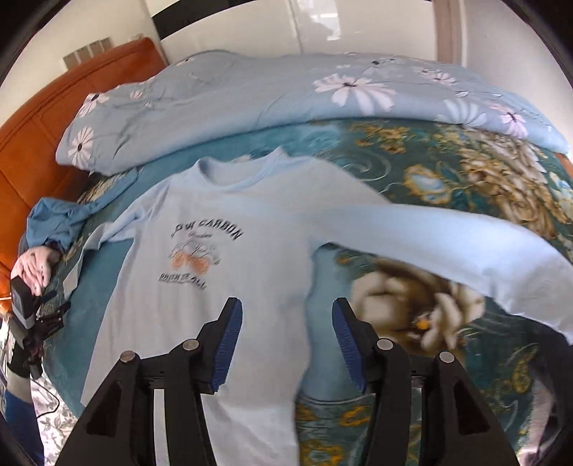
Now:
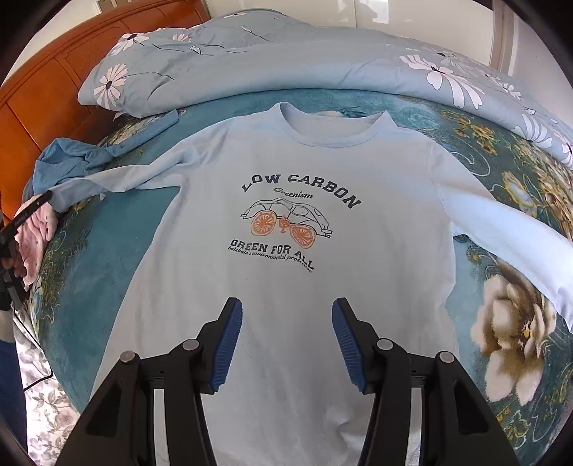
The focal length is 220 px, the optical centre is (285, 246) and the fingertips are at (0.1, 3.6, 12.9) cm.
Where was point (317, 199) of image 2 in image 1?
[214, 237]
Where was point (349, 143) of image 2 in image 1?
[247, 184]
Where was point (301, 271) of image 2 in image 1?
[197, 290]
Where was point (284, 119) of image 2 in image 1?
[203, 174]
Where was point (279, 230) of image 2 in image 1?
[187, 263]
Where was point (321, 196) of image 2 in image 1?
[217, 234]
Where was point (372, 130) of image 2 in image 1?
[265, 168]
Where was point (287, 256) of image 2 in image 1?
[187, 280]
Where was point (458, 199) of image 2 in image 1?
[325, 212]
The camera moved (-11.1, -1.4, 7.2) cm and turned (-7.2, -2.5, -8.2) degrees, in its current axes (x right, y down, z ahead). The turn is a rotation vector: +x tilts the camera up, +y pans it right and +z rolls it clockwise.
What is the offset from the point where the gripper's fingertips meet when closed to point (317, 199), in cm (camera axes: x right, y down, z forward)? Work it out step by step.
Same point in image 1: (214, 237)
Lens distortion: small
With the camera's turn undone = (214, 237) rotated by (7.2, 2.5, 8.2) degrees = (227, 200)
Disparity in x = 227 - 317 = -90 px
Pixels from centre = 227 - 285 = -58 px
Depth = (focal length * move right - pixels from centre * move ahead) / disparity = (220 * (-11.1) - (-58) * 7.2) / (-90) = (-2442 - (-417.6)) / (-90) = -2024.4 / (-90) = 22.5 cm
Right of the camera = (x - centre x) * depth / focal length = (317 - 285) * 22.5 / 220 = 3.3 cm
Down from the camera = (y - centre y) * depth / focal length = (199 - 246) * 22.5 / 220 = -4.8 cm
Offset = (right, down, depth) - fingertips = (3.3, -4.8, 22.5) - (0.1, 3.6, 12.9) = (3.2, -8.4, 9.6) cm
Is that point where the fingertips would close? no
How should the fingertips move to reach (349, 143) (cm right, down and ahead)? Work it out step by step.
Same point in image 1: (247, 184)
Lens distortion: too large to triangulate
Depth: about 24.9 cm
Right of the camera: about 8.1 cm
Down from the camera: about -13.1 cm
Offset = (right, down, depth) - fingertips = (8.1, -13.1, 24.9) - (0.1, 3.6, 12.9) = (8.0, -16.7, 12.0) cm
Is that point where the fingertips would close? no
